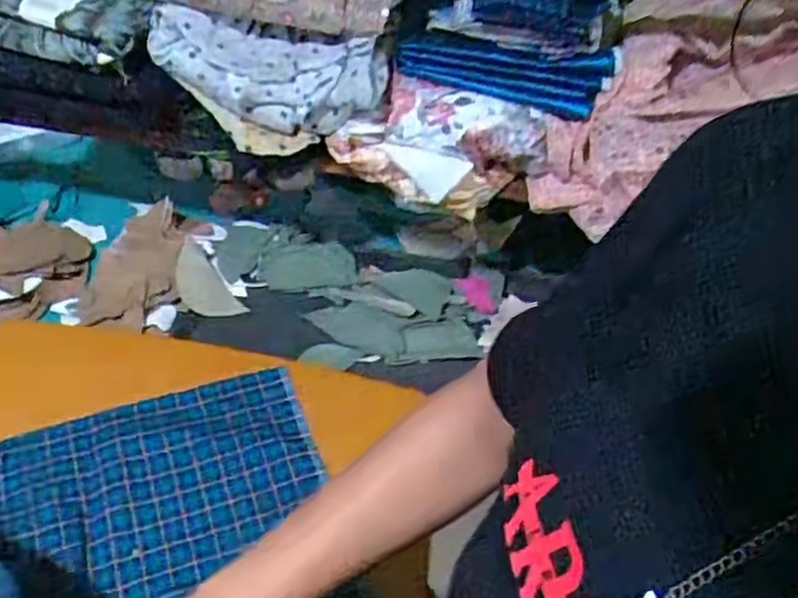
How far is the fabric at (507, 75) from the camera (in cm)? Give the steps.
Endpoints: (394, 62), (610, 84)
True size ≈ 19.4 cm
Size in the image = √((610 - 394)² + (84 - 62)²) = 217 px
Focal length ≈ 740 px
Depth = focal length × true size / size in the image = 740 × 19.4 / 217 = 66.2 cm
